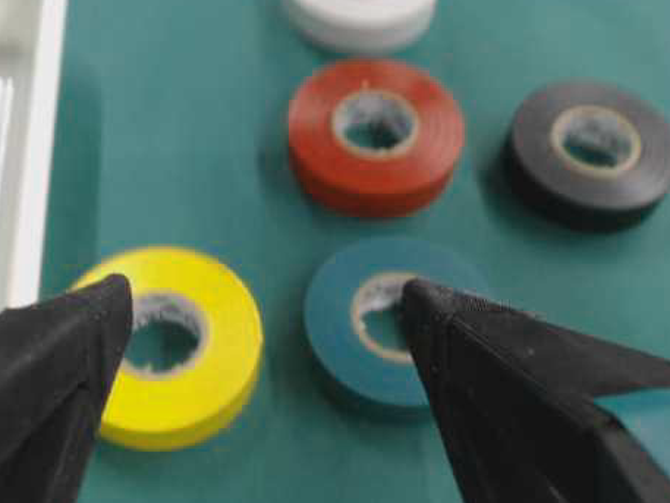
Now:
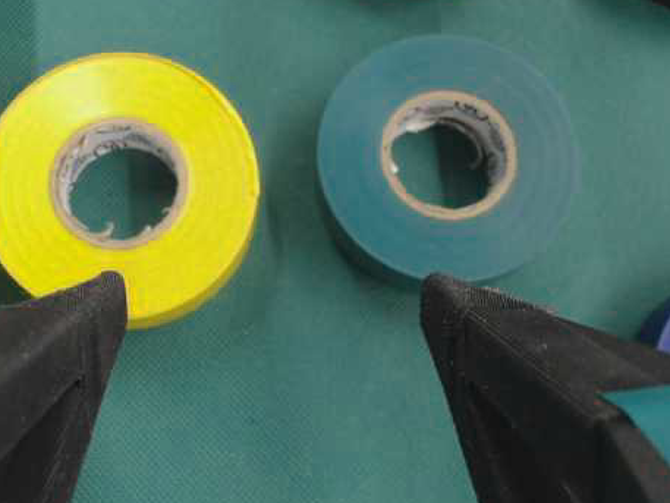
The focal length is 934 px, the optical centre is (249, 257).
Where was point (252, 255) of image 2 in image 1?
[257, 395]
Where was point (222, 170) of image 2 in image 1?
[234, 325]
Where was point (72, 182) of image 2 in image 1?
hidden
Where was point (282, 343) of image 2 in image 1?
[280, 460]
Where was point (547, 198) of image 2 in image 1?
hidden
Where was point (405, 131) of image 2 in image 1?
[371, 307]
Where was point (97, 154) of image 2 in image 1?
[139, 324]
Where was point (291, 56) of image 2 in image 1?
[284, 257]
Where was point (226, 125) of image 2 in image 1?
[237, 294]
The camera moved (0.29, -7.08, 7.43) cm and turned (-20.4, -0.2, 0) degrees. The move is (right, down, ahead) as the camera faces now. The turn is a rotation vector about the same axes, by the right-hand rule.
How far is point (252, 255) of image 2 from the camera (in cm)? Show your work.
Same point in image 1: (257, 395)
Lens distortion: small
With the camera's turn undone = (257, 395) rotated by (20.4, 0.2, 0) degrees = (260, 59)
Disparity in y = 59 - 255 = -196 px
Pixels from centre = 59 - 257 = -198 px
Depth = (focal length * move down - pixels from centre * move ahead) / disparity = (934 * (-7.08) - (-198) * 7.43) / (-196) = (-6612.72 - (-1471.14)) / (-196) = -5141.58 / (-196) = 26.2 cm
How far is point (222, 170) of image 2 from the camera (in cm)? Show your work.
Same point in image 1: (234, 325)
Lens distortion: small
With the camera's turn undone = (234, 325) rotated by (20.4, 0.2, 0) degrees = (237, -15)
Disparity in y = -15 - 170 = -185 px
Pixels from centre = -15 - 257 = -272 px
Depth = (focal length * move down - pixels from centre * move ahead) / disparity = (934 * (-7.08) - (-272) * 7.43) / (-185) = (-6612.72 - (-2020.96)) / (-185) = -4591.76 / (-185) = 24.8 cm
